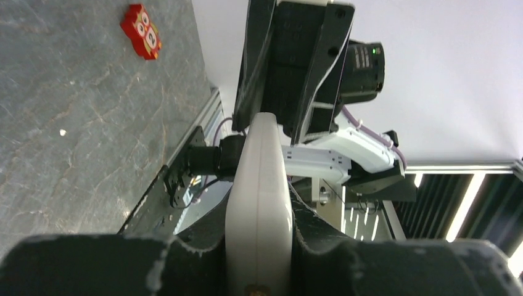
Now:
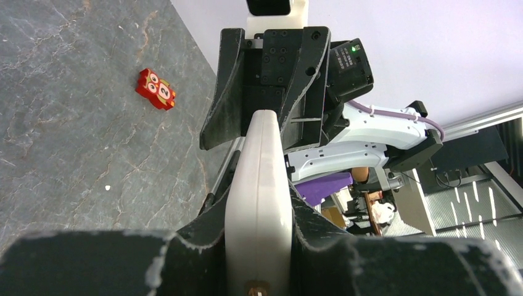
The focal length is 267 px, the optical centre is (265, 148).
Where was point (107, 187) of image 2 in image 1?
[62, 132]
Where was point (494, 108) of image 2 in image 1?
[423, 160]
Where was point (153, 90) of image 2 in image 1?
[141, 32]
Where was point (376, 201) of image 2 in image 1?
hidden
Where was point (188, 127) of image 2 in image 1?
[162, 86]
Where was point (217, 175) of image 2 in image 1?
[175, 147]
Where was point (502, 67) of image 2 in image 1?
[441, 130]
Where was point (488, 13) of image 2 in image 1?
[448, 83]
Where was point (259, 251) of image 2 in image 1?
moved
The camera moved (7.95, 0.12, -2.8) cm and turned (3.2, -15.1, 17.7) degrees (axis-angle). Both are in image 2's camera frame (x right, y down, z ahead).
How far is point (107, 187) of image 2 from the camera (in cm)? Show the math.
In image 1: (62, 132)
Lens distortion: small
Without the rotation = (62, 132) rotated by (-3.2, 15.1, -17.7) degrees = (161, 192)
Disparity in x = 161 − 107 = 54 px
Pixels from centre = 161 − 265 = -104 px
Depth = (focal length × move right − pixels from centre × move ahead) / disparity = (267 × 7.95 − (-104) × (-2.8)) / 54 = (2122.65 − 291.2) / 54 = 1831.45 / 54 = 33.9 cm
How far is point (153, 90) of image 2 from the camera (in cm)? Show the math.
In image 1: (141, 32)
Lens distortion: small
Without the rotation = (141, 32) rotated by (-3.2, 15.1, -17.7) degrees = (196, 87)
Disparity in x = 196 − 153 = 43 px
Pixels from centre = 196 − 265 = -69 px
Depth = (focal length × move right − pixels from centre × move ahead) / disparity = (267 × 7.95 − (-69) × (-2.8)) / 43 = (2122.65 − 193.2) / 43 = 1929.45 / 43 = 44.9 cm
